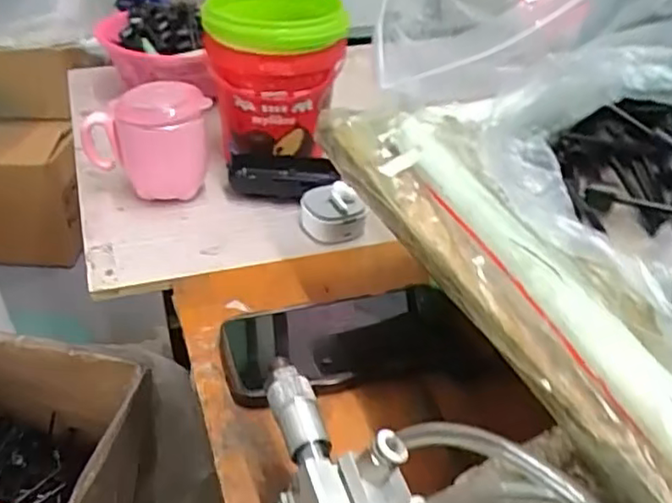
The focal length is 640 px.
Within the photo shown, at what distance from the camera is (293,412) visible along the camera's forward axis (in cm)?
31.6

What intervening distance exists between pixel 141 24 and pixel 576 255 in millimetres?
666

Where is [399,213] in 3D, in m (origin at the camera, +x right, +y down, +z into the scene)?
(0.034, -0.021, 0.353)

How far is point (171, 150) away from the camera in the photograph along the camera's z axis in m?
0.56

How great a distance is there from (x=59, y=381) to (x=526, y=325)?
2.460ft

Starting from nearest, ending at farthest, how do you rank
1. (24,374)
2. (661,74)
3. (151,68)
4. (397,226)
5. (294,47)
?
(661,74)
(397,226)
(294,47)
(151,68)
(24,374)

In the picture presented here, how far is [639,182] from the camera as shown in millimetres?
383

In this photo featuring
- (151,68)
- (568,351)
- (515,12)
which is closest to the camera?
(568,351)

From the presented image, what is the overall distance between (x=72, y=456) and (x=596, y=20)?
92.1 centimetres

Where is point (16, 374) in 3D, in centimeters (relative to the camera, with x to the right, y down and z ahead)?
(-45.1, 17.3, 86.5)

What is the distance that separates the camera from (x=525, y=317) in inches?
10.69

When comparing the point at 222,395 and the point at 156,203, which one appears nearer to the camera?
the point at 222,395

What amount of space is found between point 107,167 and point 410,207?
375 mm

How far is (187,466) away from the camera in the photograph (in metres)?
0.76

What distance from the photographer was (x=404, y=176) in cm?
37.2

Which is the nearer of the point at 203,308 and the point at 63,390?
the point at 203,308

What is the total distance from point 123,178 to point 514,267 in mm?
434

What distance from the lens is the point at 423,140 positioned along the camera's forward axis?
0.39 metres

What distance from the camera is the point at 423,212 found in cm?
34.9

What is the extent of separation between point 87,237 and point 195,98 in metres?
0.16

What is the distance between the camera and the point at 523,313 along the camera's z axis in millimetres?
273

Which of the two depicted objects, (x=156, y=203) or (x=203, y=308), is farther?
(x=156, y=203)

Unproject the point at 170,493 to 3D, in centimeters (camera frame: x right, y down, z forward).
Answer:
(-20.3, 29.7, 75.6)
